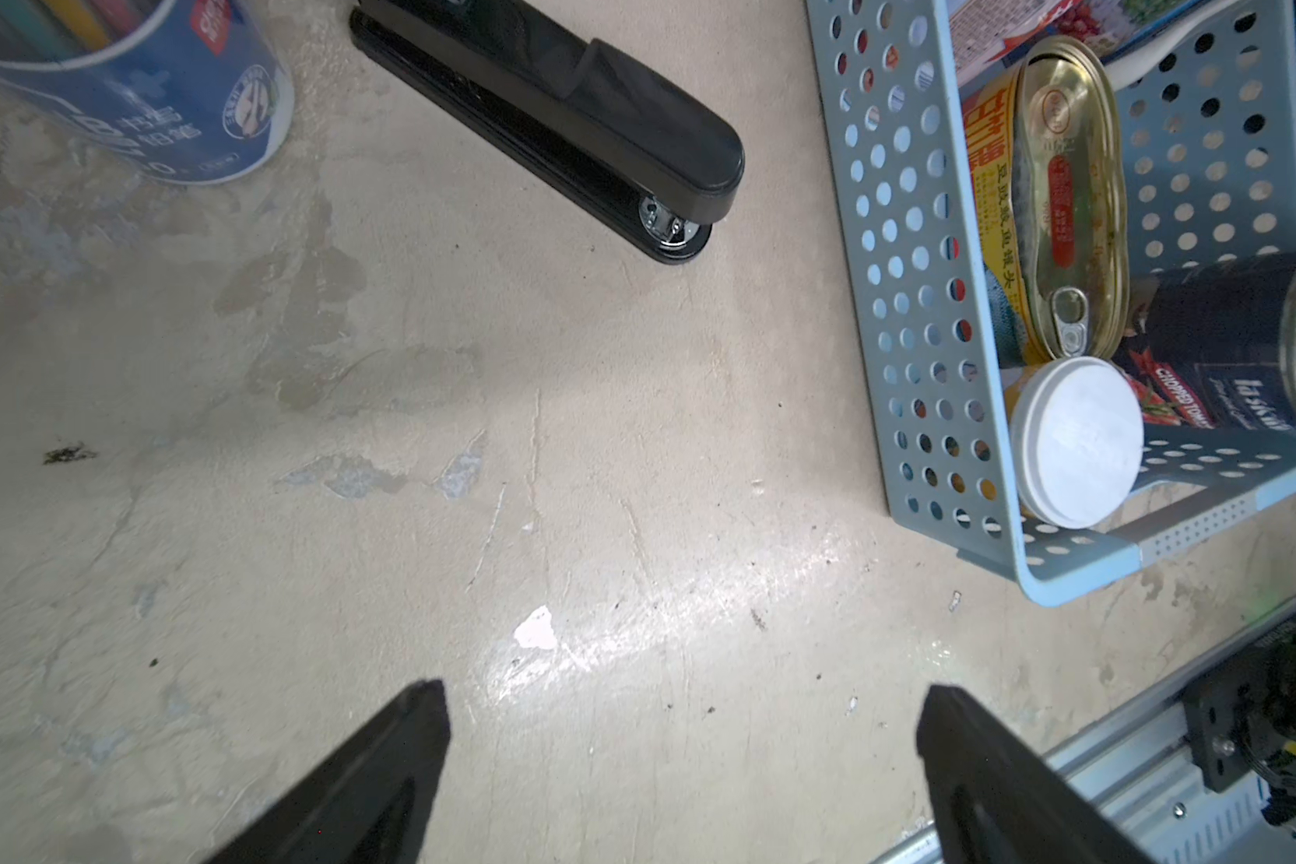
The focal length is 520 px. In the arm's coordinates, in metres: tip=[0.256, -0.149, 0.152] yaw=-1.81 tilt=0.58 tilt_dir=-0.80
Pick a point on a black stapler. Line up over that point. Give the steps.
Black stapler: pixel (612, 135)
Going straight down, the gripper lands at: (585, 546)
Offset right in the picture ≈ 0.002 m
Offset up in the picture ≈ 0.139 m
Picture right, in the arm's axes = (cos(yaw), sin(yaw)) = (cos(-1.81), sin(-1.81)) = (-0.237, -0.972)
Picture up, in the arm's axes = (-sin(yaw), cos(yaw)) = (0.972, -0.237)
Move = offset right · picture right + offset up · picture up = 0.002 · (-0.237, -0.972) + 0.139 · (0.972, -0.237) = (0.135, -0.035) m
Target = tip + move = (0.256, -0.149) + (0.135, -0.035) = (0.391, -0.184) m
Distance to move = √(0.135² + (-0.035)²) = 0.139 m
Already lined up (within 0.02 m)? 0.139 ≥ 0.02, so no
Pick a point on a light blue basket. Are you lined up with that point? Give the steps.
Light blue basket: pixel (1214, 128)
Going straight down, the gripper lands at: (585, 546)
Offset right in the picture ≈ 0.315 m
Offset up in the picture ≈ 0.189 m
Picture right, in the arm's axes = (cos(yaw), sin(yaw)) = (cos(-1.81), sin(-1.81)) = (-0.237, -0.972)
Picture up, in the arm's axes = (-sin(yaw), cos(yaw)) = (0.972, -0.237)
Move = offset right · picture right + offset up · picture up = 0.315 · (-0.237, -0.972) + 0.189 · (0.972, -0.237) = (0.109, -0.351) m
Target = tip + move = (0.256, -0.149) + (0.109, -0.351) = (0.365, -0.500) m
Distance to move = √(0.109² + (-0.351)²) = 0.368 m
Lined up (within 0.02 m)? 0.368 ≥ 0.02, so no
